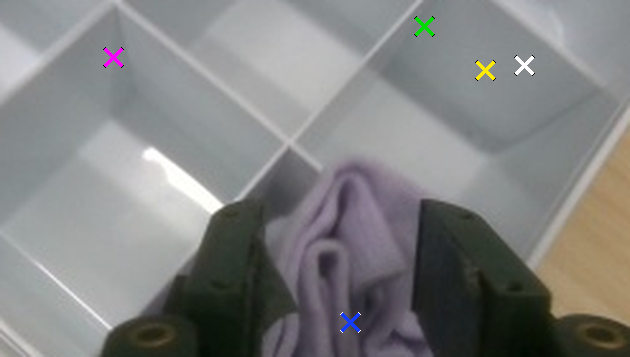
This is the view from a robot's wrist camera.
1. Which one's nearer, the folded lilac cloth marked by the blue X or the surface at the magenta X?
the folded lilac cloth marked by the blue X
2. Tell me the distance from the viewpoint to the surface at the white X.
18.5cm
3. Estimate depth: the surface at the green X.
19.9cm
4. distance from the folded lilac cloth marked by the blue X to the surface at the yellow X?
10.8cm
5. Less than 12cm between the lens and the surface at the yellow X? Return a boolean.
false
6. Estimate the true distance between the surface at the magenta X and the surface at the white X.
13.0cm
